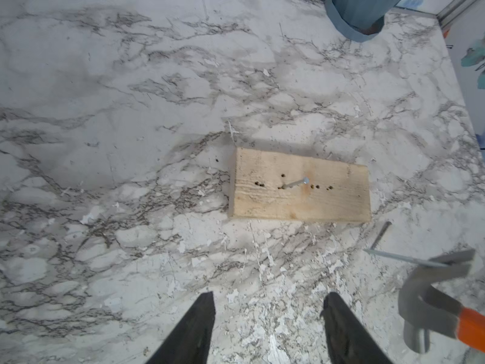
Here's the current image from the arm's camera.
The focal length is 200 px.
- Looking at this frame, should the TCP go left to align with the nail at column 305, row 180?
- no
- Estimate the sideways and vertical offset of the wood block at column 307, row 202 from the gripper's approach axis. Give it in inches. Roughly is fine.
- 2 in right, 2 in down
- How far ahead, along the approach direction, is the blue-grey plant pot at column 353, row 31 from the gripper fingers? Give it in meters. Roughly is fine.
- 0.39 m
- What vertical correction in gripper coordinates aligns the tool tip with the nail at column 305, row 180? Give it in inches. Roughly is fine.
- 1 in down
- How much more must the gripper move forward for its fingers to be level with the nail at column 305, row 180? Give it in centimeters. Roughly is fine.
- 18 cm
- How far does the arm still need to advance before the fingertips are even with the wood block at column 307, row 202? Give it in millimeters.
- 164 mm
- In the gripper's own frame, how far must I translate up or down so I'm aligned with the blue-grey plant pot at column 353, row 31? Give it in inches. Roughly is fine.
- 6 in up
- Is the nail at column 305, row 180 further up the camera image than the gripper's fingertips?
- yes
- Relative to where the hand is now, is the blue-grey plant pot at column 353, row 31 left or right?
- right
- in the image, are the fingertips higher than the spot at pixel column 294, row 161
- no
